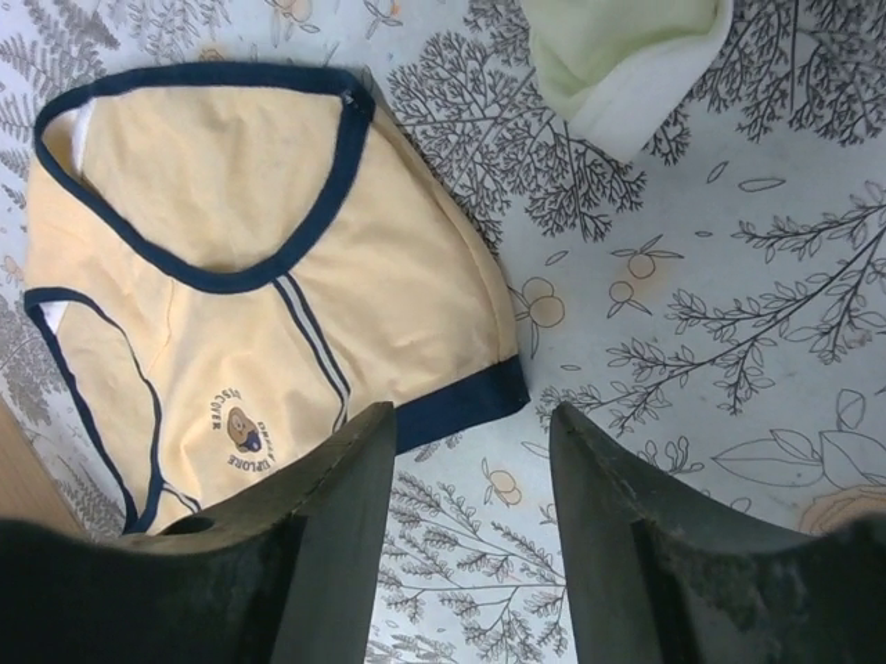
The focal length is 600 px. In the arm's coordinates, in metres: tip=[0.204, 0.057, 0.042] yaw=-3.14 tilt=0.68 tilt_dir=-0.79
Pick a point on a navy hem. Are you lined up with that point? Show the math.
Navy hem: at (486, 394)
Going straight down, the gripper lands at: (531, 358)
Gap right in the image: about -0.013 m
Gap up in the image: about -0.014 m
Image right, in the arm's axes = (cos(yaw), sin(yaw)) = (cos(-3.14), sin(-3.14)) = (-1.000, -0.002)
Image up, in the arm's axes = (-sin(yaw), cos(yaw)) = (0.002, -1.000)
Move = gap right * image right + gap up * image up = -0.013 * (-1.000, -0.002) + (-0.014) * (0.002, -1.000) = (0.013, 0.014) m
Target = tip + move = (0.204, 0.057) + (0.013, 0.014) = (0.217, 0.071) m
Distance to move = sqrt(0.013^2 + 0.014^2) = 0.019 m
Lined up (within 0.02 m)? 0.019 < 0.02, so yes
